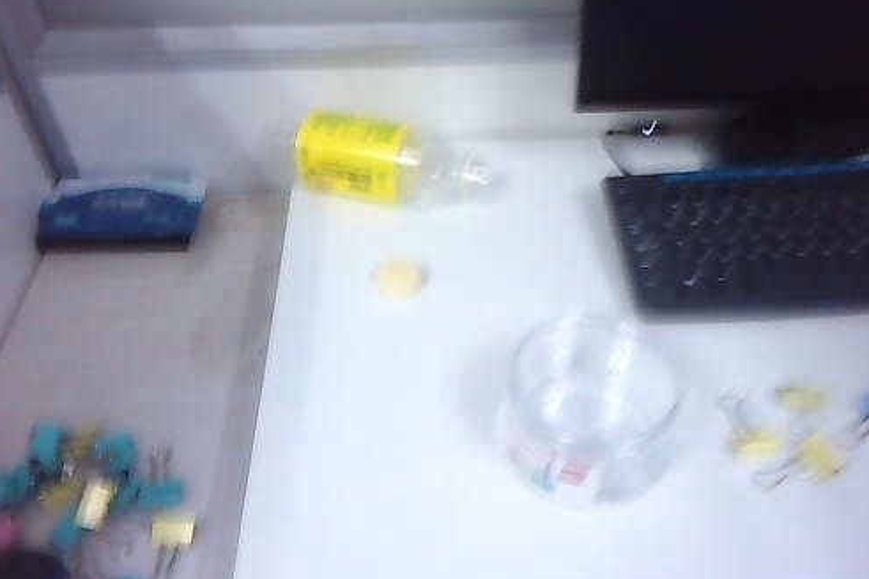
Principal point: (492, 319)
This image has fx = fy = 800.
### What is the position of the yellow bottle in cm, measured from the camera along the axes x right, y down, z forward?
(-11.3, -12.8, 63.4)

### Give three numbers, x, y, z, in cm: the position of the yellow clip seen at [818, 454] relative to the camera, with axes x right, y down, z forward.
(19.6, 8.1, 48.5)

